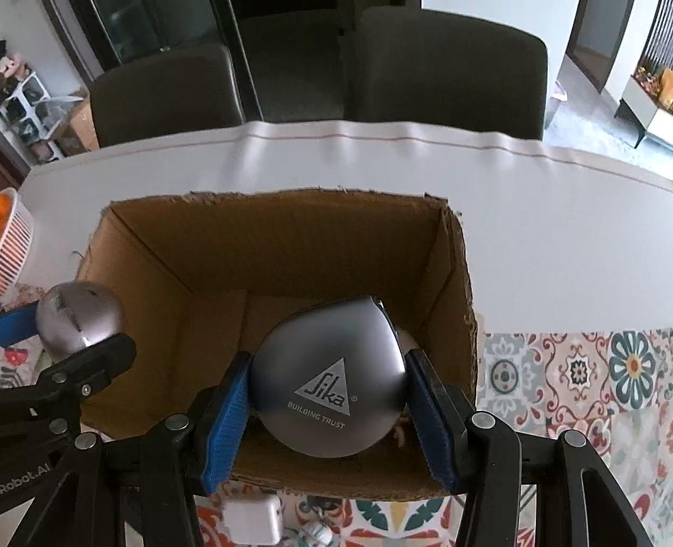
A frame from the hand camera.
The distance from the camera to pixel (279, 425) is ten centimetres.
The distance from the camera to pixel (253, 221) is twenty centimetres.
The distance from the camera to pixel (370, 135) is forty-two centimetres.
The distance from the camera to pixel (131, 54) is one hundred ten centimetres.
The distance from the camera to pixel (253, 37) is two hundred nineteen centimetres.
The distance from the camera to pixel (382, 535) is twenty-one centimetres.
